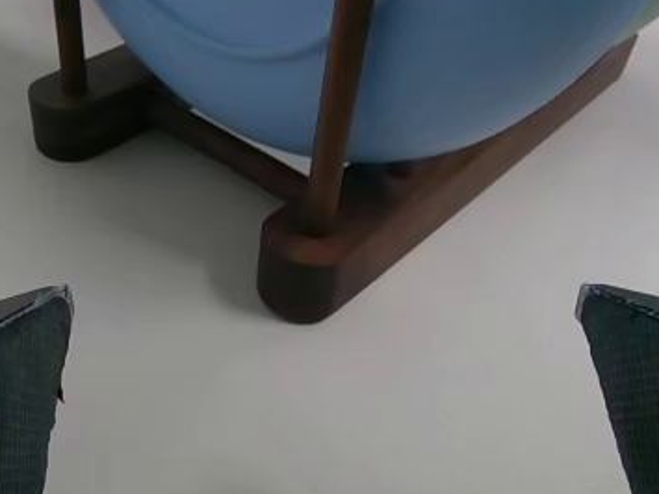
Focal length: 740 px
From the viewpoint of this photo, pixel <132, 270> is 19.4 centimetres away.
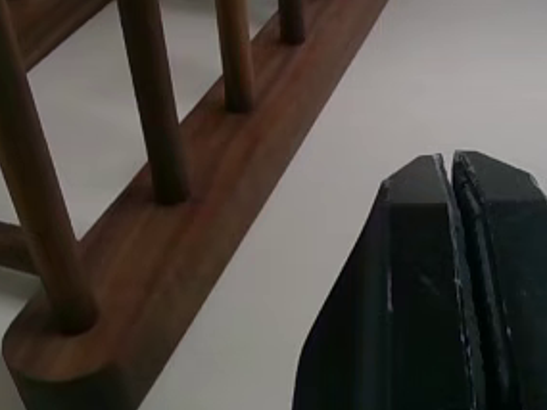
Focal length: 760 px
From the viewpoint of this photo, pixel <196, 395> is 16.4 centimetres away.
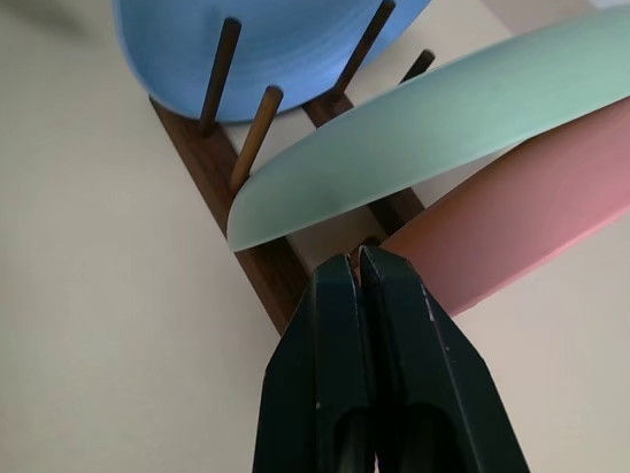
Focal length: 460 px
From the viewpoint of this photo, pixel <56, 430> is 19.1 centimetres away.
